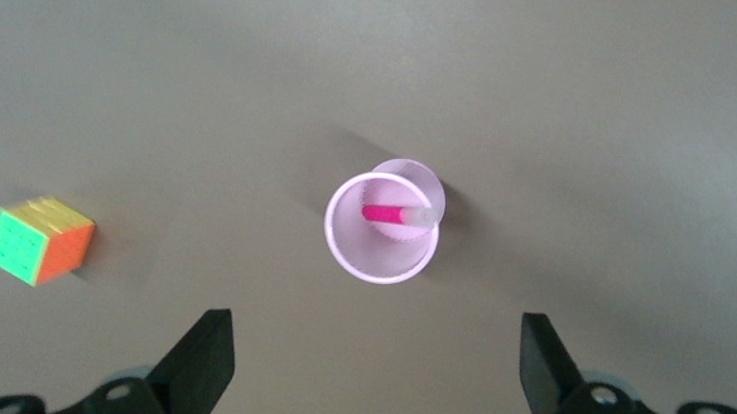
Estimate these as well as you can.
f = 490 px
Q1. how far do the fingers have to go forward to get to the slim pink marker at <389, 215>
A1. ~0.24 meters

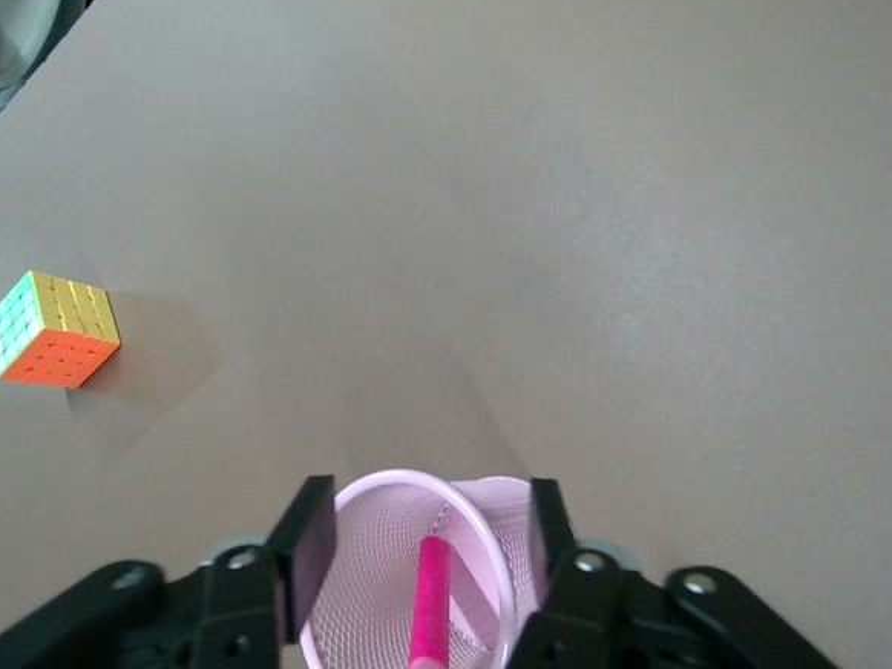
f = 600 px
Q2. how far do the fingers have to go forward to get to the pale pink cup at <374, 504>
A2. ~0.08 meters

